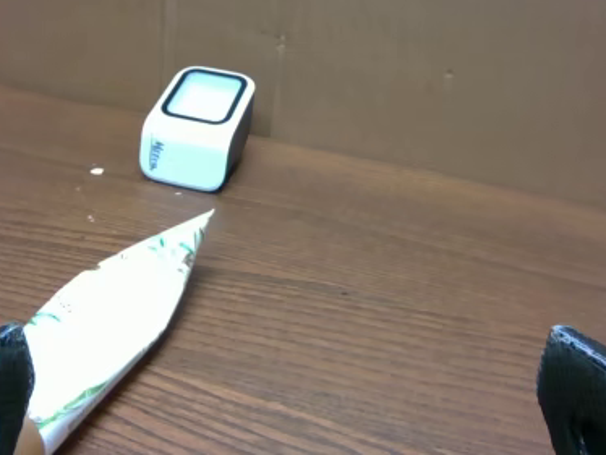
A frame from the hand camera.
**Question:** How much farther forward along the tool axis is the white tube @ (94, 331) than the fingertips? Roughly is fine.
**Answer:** 15 cm ahead.

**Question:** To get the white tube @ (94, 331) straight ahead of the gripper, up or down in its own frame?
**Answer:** You'd move down.

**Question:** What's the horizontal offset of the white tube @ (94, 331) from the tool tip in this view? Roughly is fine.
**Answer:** Maybe 10 cm to the left.

